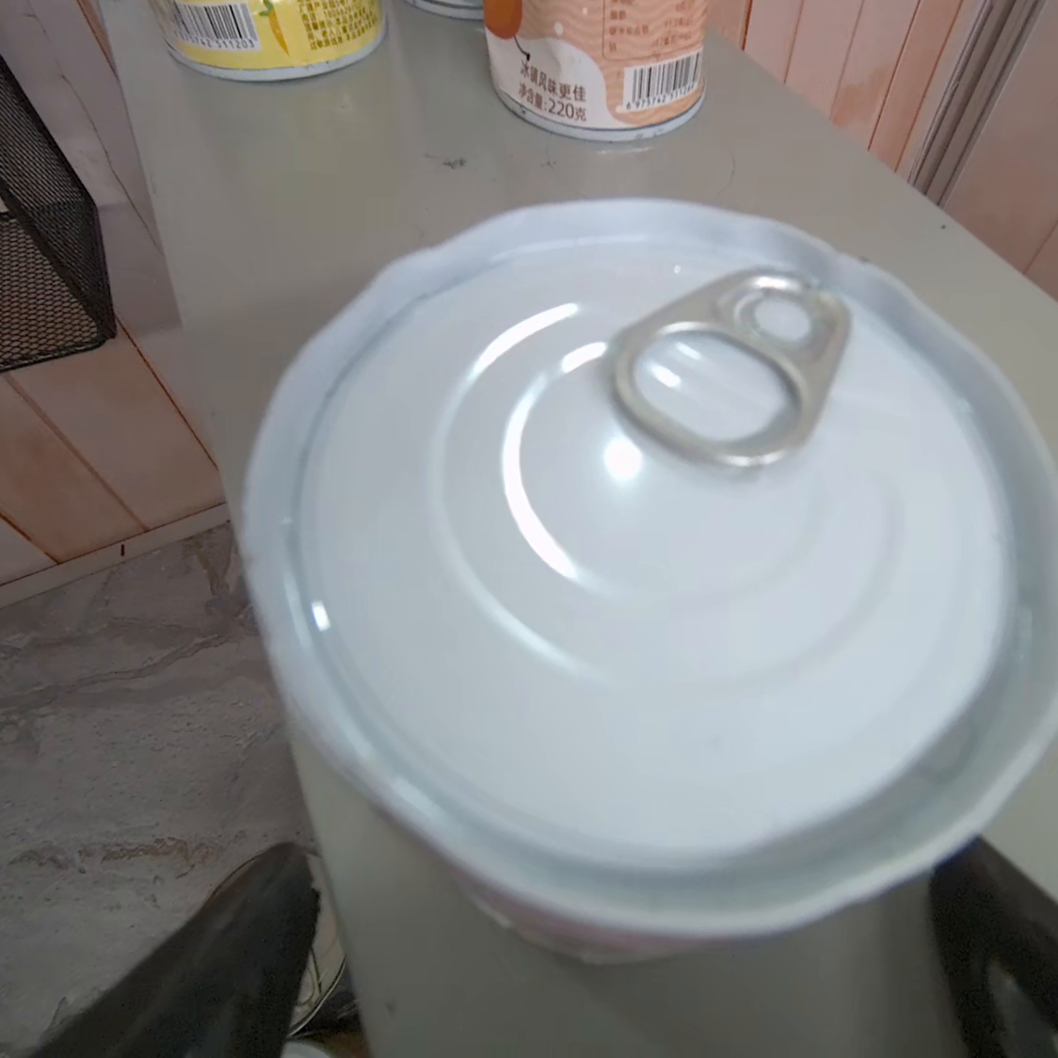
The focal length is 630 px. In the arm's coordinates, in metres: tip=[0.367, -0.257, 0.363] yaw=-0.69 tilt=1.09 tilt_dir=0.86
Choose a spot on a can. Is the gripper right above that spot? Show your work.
Can: pixel (265, 5)
Spot straight below the gripper: (615, 880)
Error right in the image ≈ -0.110 m
Error up in the image ≈ 0.222 m
Image right, in the arm's axes = (cos(yaw), sin(yaw)) = (cos(-0.69), sin(-0.69)) = (0.771, -0.637)
Image up, in the arm's axes = (-sin(yaw), cos(yaw)) = (0.637, 0.771)
Move = error right · image right + error up · image up = -0.110 · (0.771, -0.637) + 0.222 · (0.637, 0.771) = (0.057, 0.241) m
Target = tip + move = (0.367, -0.257) + (0.057, 0.241) = (0.424, -0.016) m
Length of the move = √(0.057² + 0.241²) = 0.248 m
Lined up (within 0.02 m)? 0.248 ≥ 0.02, so no
